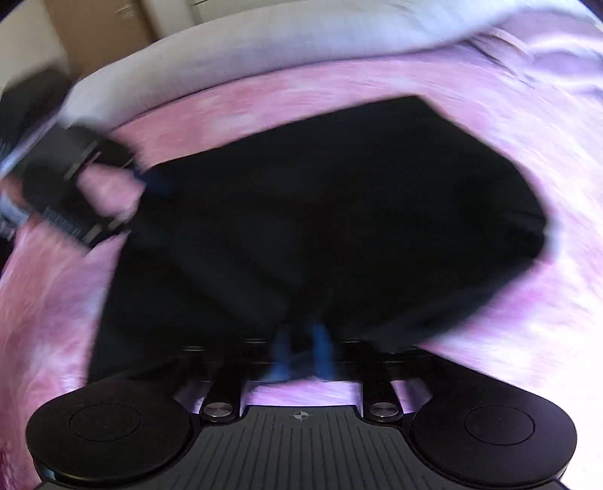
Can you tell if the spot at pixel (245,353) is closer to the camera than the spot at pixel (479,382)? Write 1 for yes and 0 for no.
0
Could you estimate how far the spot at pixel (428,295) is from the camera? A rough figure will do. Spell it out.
Seventeen centimetres.
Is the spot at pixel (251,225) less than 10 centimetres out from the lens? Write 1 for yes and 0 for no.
0
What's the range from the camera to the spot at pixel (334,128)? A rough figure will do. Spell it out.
Thirty-two centimetres.
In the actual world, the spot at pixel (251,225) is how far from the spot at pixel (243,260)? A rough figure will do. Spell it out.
Three centimetres.
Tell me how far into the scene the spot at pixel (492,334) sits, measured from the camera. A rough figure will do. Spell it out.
Seventeen centimetres.
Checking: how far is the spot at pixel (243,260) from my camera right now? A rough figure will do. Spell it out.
Twenty-two centimetres.
